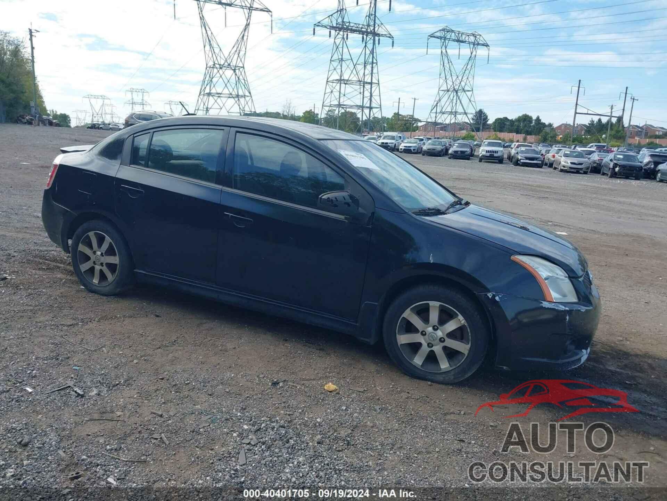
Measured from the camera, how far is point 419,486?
2.80 metres

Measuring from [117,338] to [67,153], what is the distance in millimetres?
2232

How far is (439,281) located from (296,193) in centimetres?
130

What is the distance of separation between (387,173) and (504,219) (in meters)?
1.09

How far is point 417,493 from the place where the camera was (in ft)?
9.04

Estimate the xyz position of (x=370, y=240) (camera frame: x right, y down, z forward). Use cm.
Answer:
(27, -7, 405)

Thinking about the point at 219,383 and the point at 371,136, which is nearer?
the point at 219,383

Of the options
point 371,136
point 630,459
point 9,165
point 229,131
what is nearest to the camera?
point 630,459

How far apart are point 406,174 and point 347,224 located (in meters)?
1.11

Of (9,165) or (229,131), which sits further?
(9,165)

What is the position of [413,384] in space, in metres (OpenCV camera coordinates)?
(0.56, 0.94, 3.91)

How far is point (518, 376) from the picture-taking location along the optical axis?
420 centimetres

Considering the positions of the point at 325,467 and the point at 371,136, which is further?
the point at 371,136

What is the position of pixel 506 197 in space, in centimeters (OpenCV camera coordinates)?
(511, -156, 1645)

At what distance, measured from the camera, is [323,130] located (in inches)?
198

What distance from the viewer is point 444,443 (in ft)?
10.5

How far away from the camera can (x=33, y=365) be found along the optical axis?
12.4 feet

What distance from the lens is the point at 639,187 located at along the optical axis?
25953mm

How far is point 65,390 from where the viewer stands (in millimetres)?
3502

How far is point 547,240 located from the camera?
14.2 ft

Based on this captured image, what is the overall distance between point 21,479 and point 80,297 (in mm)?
2710

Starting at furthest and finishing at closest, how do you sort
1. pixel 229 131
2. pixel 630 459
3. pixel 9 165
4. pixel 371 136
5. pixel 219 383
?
pixel 371 136
pixel 9 165
pixel 229 131
pixel 219 383
pixel 630 459

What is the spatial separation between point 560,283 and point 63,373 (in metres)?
3.42
